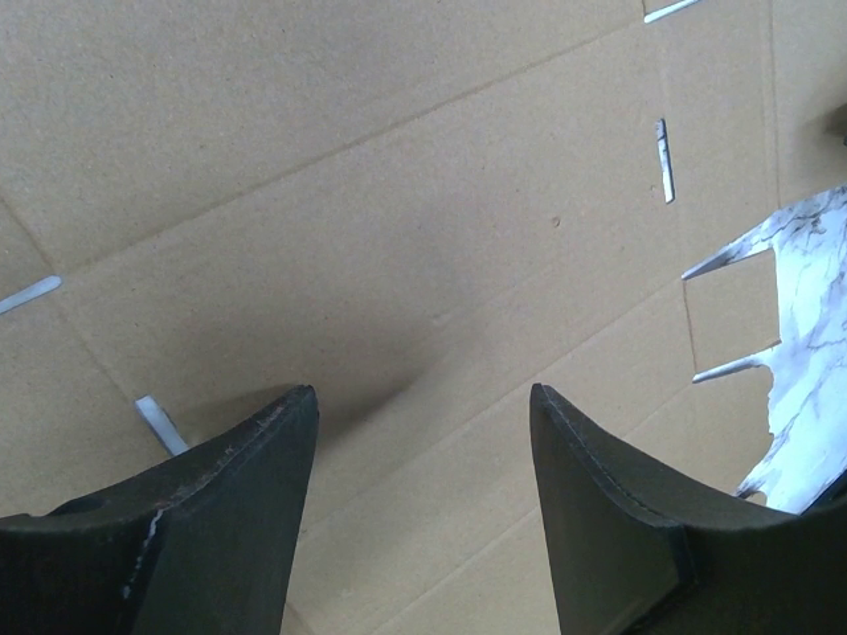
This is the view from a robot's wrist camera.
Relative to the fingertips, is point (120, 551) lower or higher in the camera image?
lower
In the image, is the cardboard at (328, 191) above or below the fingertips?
above
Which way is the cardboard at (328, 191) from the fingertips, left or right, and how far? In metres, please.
left by 0.022
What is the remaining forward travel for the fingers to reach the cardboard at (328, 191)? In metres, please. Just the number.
0.034
